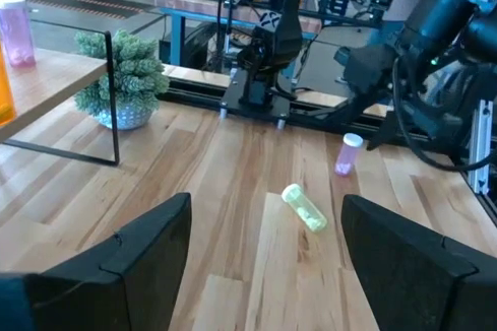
Operator: Lateral offset, tool tip to the yellow-green bottle? Use a full sentence.
Robot: Taken left-right from the claw, the yellow-green bottle is located 0.065 m to the right.
Operator: What is the forward (approach-axis) distance from the jaw tips to the yellow-green bottle? Use a full sentence.
Robot: In the pointing direction, the distance still to close between the jaws and the yellow-green bottle is 0.267 m.
